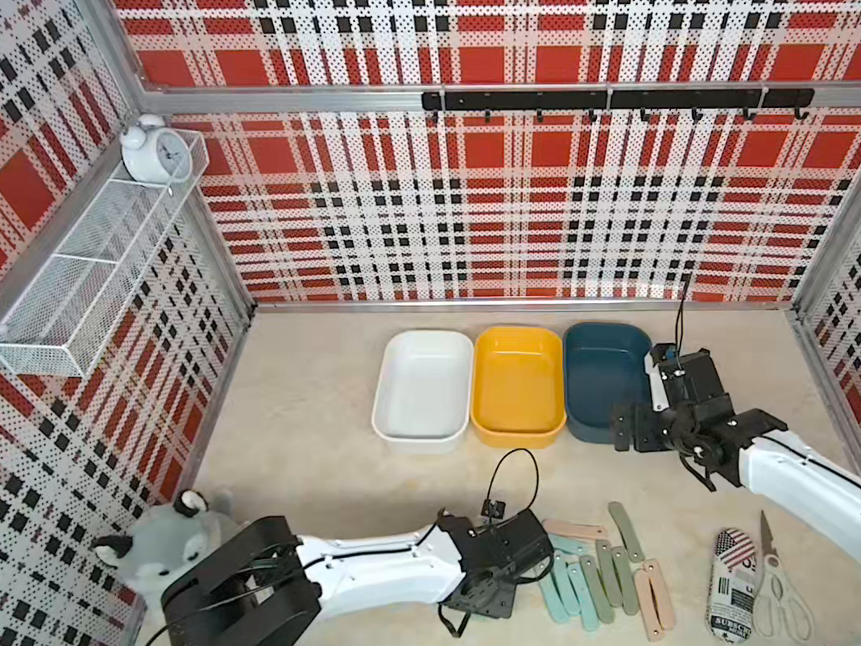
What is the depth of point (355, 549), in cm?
51.1
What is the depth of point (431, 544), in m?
0.579
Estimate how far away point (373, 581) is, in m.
0.509
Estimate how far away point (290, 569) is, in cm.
48.1
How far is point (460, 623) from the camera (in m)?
0.724
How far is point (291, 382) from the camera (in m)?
1.121
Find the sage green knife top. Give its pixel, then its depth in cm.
(615, 509), 95.3 cm
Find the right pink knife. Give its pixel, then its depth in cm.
(657, 609), 84.0 cm
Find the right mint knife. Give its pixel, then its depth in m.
(590, 621), 0.835 m
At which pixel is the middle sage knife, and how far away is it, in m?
(606, 567), 0.881 m
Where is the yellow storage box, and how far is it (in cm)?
(517, 397), 108.5 cm
